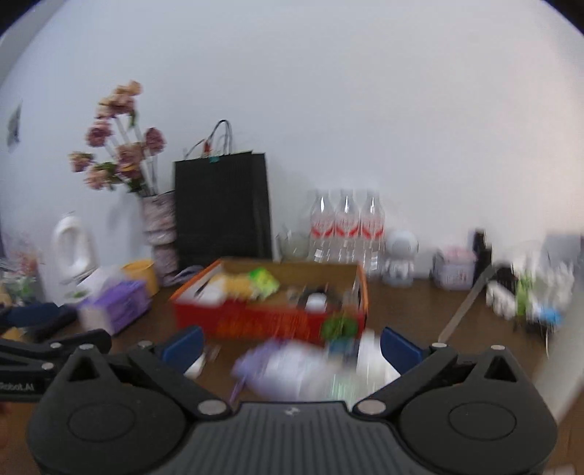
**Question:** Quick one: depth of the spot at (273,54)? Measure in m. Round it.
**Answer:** About 0.59 m.

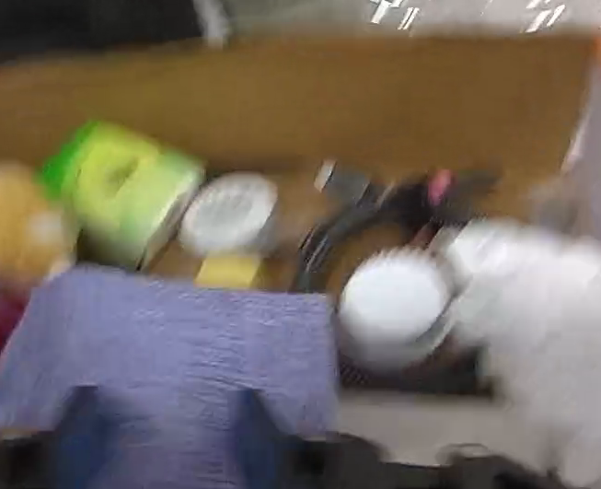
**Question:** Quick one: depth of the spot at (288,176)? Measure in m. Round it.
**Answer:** About 0.30 m.

